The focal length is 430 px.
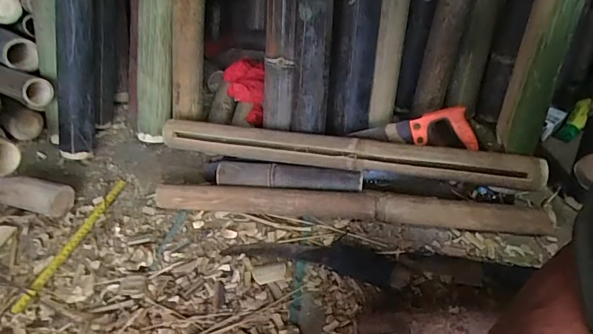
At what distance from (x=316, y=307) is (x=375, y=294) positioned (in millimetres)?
88

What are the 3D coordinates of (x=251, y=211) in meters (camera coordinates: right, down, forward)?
(-0.076, 0.076, 0.732)

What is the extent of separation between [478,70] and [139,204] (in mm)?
711

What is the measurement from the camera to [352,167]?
71.9 centimetres

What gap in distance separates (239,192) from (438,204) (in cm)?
32.9

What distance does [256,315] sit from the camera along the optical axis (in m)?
0.609

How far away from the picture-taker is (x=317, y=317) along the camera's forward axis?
0.598m

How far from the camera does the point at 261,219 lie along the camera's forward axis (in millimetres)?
736

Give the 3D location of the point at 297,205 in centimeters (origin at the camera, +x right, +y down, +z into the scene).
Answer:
(0.1, 6.5, 71.3)

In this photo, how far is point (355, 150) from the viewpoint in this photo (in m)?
0.703

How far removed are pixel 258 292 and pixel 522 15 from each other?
710 mm

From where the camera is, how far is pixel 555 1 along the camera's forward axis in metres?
0.596

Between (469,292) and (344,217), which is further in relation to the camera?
(344,217)

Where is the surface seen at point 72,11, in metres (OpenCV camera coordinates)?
(-0.420, -0.291, 0.810)

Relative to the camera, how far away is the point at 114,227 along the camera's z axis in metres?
0.764

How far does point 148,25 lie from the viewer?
82.3 centimetres

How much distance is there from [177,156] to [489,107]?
65.0 centimetres

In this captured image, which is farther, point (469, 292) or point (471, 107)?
point (471, 107)

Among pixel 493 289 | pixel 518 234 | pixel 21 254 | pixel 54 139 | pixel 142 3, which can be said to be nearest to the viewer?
pixel 493 289

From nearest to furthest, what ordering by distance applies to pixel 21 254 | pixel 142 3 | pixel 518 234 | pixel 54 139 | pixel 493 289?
pixel 493 289 < pixel 518 234 < pixel 21 254 < pixel 142 3 < pixel 54 139

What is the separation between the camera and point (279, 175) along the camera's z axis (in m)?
0.751

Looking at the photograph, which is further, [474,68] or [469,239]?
[474,68]

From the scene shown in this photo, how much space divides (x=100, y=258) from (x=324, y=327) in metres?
0.391
